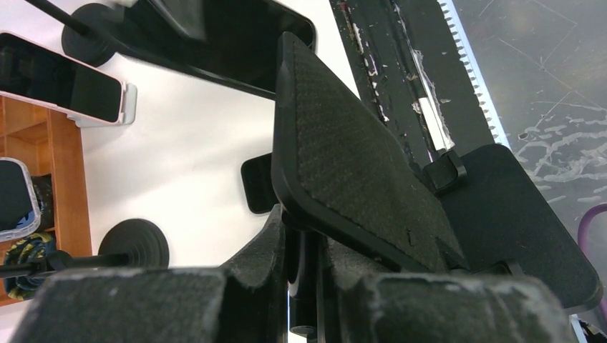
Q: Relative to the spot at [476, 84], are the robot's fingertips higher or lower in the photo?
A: Lower
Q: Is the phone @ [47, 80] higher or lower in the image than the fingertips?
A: Higher
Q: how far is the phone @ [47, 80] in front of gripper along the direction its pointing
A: 25.7 cm
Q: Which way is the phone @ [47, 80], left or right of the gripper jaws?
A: Left
